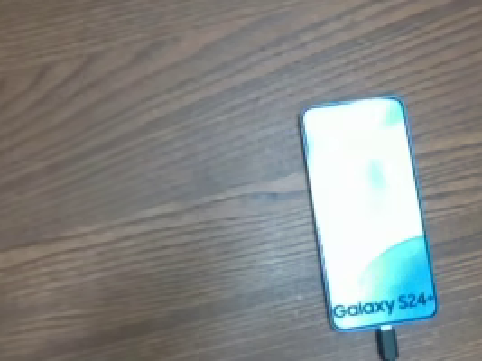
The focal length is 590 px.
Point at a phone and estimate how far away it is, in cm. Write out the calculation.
Location: (358, 141)
Edge pixels: (349, 102), (385, 324)
Span in the image = √((385 - 349)² + (324 - 102)²) = 225 px
Actual span ≈ 15.7 cm
Depth = focal length · actual span / span in the image = 590 · 15.7 / 225 = 41.2 cm
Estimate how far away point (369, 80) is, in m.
0.428
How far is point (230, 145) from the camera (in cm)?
41.6
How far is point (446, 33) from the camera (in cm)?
43.7
